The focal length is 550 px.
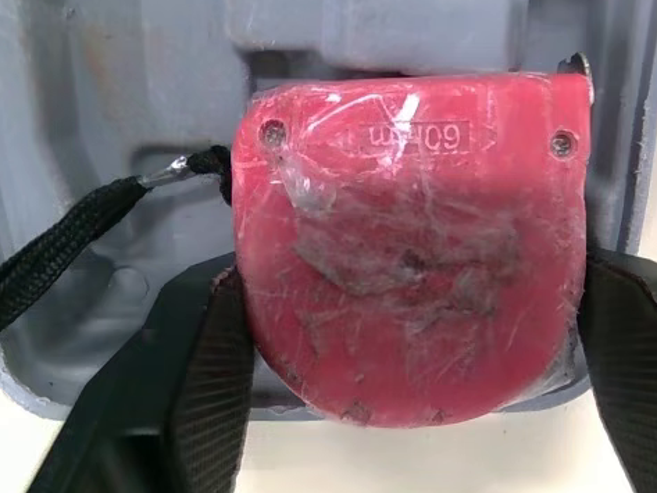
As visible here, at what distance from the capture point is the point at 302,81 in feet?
0.31

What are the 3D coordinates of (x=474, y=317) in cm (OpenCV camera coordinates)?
(2.3, 1.1, 8.4)

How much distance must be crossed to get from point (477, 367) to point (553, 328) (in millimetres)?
14

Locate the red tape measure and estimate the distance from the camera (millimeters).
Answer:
[404, 261], 83 millimeters

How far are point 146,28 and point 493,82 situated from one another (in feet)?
0.20

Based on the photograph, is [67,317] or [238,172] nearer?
[238,172]

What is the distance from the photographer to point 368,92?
8.1cm

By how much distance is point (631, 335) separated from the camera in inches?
2.94

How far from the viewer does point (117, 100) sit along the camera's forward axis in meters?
0.10

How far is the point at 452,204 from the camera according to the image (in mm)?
81

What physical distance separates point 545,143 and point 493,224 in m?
0.01

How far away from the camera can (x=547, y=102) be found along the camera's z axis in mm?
80

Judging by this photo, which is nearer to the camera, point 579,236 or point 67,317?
point 579,236

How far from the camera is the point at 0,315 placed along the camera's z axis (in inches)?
3.59

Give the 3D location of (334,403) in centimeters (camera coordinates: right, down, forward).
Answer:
(0.1, 2.5, 8.7)

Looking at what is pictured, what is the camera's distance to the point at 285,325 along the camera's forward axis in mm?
86

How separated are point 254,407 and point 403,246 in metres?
0.04
